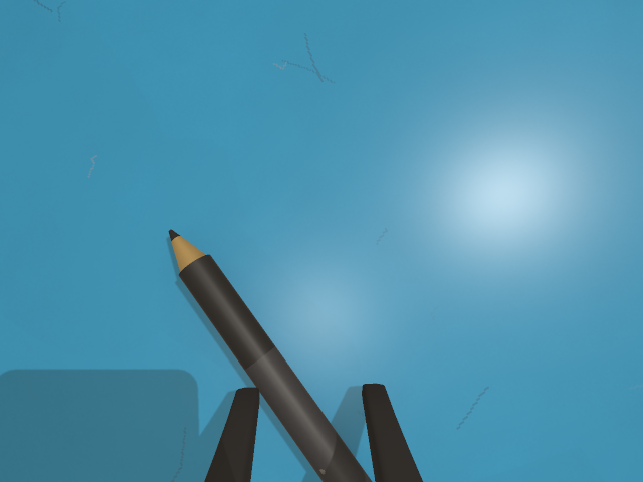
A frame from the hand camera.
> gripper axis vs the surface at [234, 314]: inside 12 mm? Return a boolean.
false
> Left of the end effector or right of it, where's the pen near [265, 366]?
left
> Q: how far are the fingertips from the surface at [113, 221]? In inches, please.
around 3.1 in
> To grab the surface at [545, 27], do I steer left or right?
right
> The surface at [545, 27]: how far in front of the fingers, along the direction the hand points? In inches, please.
around 2.4 in
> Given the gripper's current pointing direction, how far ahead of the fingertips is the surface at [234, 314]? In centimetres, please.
around 0.9 cm
